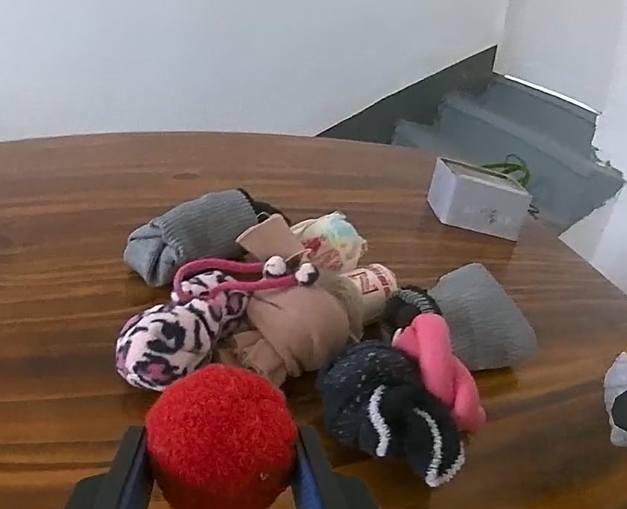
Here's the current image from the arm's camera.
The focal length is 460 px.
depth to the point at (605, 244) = 1.36 meters.
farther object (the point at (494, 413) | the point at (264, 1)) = The point at (264, 1).
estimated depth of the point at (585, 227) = 1.35 meters.
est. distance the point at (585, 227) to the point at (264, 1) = 1.40 meters.
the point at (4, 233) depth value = 0.34 meters.
